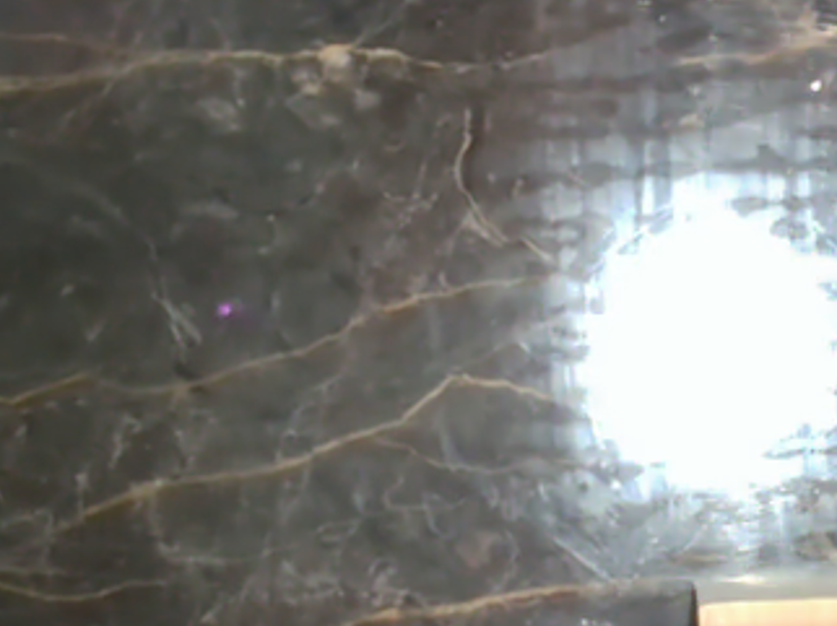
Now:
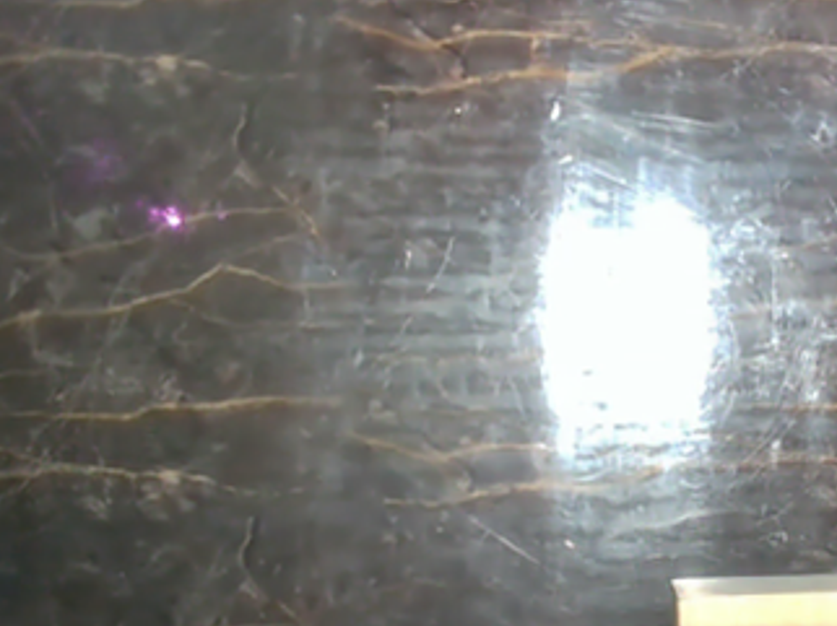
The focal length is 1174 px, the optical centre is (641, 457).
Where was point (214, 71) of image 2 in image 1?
[414, 62]
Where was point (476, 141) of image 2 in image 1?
out of view
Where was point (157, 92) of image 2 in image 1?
[324, 105]
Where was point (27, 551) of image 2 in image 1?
out of view
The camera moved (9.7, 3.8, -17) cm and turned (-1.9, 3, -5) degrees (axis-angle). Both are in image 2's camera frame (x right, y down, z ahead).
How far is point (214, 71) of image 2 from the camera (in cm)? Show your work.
Same point in image 1: (414, 62)
Lens distortion: small
Without the rotation = (414, 62) rotated by (1.9, -3, 5) degrees = (384, -8)
Shift in x = 384 - 214 = 170 px
Pixels from centre = 384 - 641 = -257 px
Depth = (focal length * move right - pixels from centre * move ahead) / shift = (1174 * 9.7 - (-257) * (-17)) / 170 = (11387.8 - 4369) / 170 = 7018.8 / 170 = 41.3 cm
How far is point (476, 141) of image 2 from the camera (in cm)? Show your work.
Same point in image 1: out of view, so can't triangulate
Estimated depth ~ 42.1 cm
